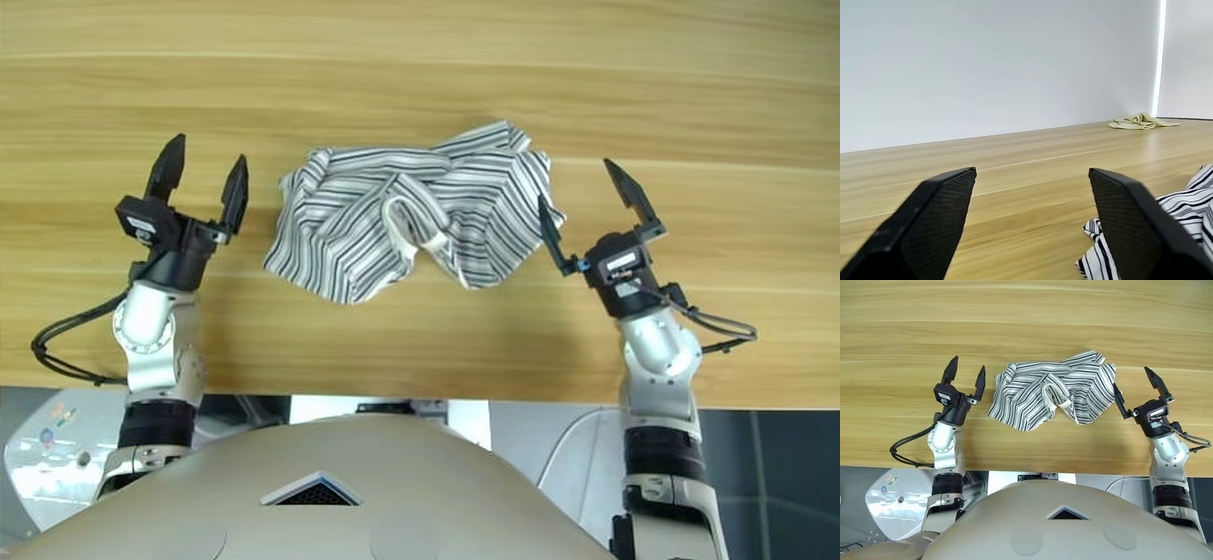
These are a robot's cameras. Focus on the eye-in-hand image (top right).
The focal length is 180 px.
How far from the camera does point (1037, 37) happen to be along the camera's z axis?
0.699m

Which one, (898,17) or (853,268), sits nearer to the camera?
(853,268)

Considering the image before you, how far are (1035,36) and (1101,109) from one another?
17.57 inches

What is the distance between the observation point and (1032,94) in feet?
2.479

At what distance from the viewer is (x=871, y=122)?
1.975 ft

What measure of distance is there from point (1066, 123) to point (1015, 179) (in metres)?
0.570

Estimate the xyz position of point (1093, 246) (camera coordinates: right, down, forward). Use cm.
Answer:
(5.9, 8.8, 16.2)

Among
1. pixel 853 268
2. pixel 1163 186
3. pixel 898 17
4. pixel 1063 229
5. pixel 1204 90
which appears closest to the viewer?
pixel 853 268

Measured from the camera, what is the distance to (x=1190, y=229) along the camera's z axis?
173mm

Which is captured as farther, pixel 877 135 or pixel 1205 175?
pixel 877 135

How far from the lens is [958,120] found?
70.4cm

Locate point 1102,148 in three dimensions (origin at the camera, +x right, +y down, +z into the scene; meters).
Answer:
(0.201, -0.007, 0.482)

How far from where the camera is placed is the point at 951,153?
0.541 meters

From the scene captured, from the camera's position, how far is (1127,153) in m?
0.434

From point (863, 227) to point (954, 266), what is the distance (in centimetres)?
16.4

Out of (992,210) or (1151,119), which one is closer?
(992,210)

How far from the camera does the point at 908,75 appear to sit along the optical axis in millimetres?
615

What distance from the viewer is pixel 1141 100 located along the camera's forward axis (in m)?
0.912

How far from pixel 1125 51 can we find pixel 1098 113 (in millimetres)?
294

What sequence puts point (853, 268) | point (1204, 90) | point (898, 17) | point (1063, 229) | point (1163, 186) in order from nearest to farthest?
point (853, 268) < point (1063, 229) < point (1163, 186) < point (898, 17) < point (1204, 90)

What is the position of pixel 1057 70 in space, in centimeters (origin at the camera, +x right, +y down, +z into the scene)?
(12.3, -34.5, 75.7)

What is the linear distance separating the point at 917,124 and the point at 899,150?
0.115m

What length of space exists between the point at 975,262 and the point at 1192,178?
1.019ft
